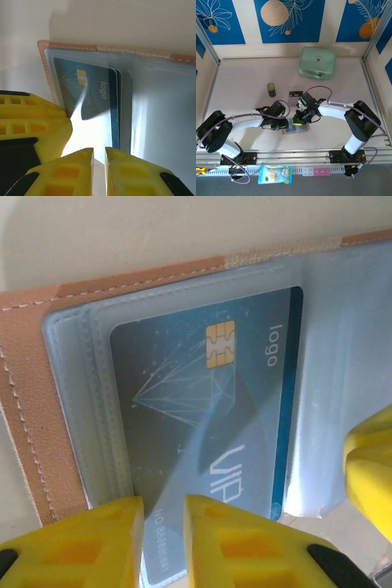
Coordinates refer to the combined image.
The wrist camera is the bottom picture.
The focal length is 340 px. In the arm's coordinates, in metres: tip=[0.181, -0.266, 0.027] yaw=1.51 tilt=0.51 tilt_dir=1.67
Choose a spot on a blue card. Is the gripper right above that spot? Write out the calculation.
Blue card: pixel (207, 411)
Where the gripper would land: (157, 506)
Offset right in the image ≈ 0.015 m
Offset up in the image ≈ 0.027 m
Image right, in the arm's axes = (cos(yaw), sin(yaw)) = (cos(1.51), sin(1.51)) = (0.061, 0.998)
Image up, in the arm's axes = (-sin(yaw), cos(yaw)) = (-0.998, 0.061)
Move = offset right × image right + offset up × image up = 0.015 × (0.061, 0.998) + 0.027 × (-0.998, 0.061) = (-0.026, 0.017) m
New position = tip + move = (0.181, -0.266) + (-0.026, 0.017) = (0.155, -0.249) m
Distance to move = √((-0.026)² + 0.017²) = 0.031 m
Lined up (within 0.02 m)? 0.031 ≥ 0.02, so no
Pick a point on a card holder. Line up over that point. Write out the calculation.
Card holder: pixel (20, 411)
Where the gripper would land: (157, 506)
Offset right in the image ≈ -0.030 m
Offset up in the image ≈ 0.035 m
Image right, in the arm's axes = (cos(yaw), sin(yaw)) = (cos(1.51), sin(1.51)) = (0.061, 0.998)
Image up, in the arm's axes = (-sin(yaw), cos(yaw)) = (-0.998, 0.061)
Move = offset right × image right + offset up × image up = -0.030 × (0.061, 0.998) + 0.035 × (-0.998, 0.061) = (-0.037, -0.028) m
New position = tip + move = (0.181, -0.266) + (-0.037, -0.028) = (0.144, -0.294) m
Distance to move = √((-0.037)² + (-0.028)²) = 0.046 m
Lined up before moving (within 0.02 m)? 0.046 ≥ 0.02, so no
